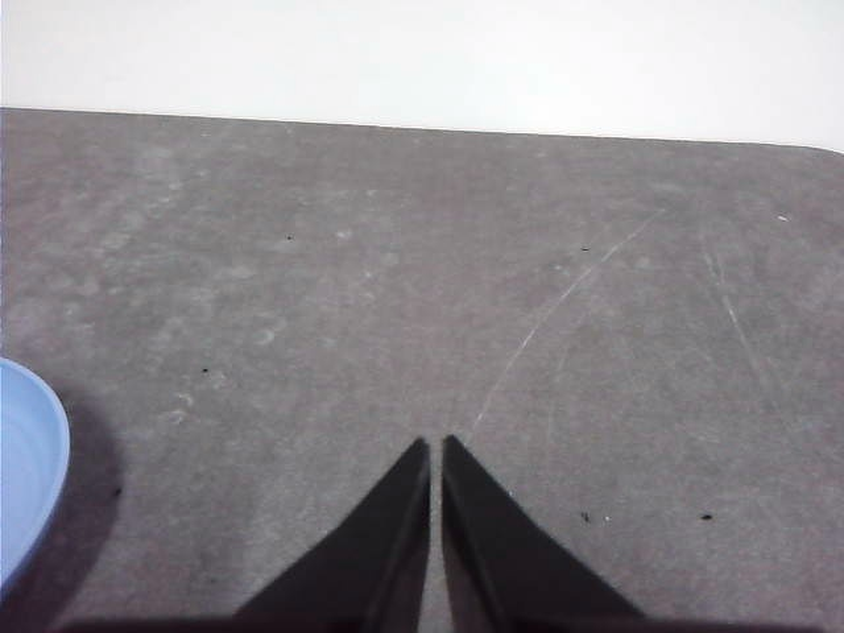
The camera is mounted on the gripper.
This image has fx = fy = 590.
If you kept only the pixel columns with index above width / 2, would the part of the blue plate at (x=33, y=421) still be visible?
no
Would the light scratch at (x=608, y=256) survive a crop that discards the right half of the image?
no
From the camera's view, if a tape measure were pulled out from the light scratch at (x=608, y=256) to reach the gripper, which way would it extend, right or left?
left
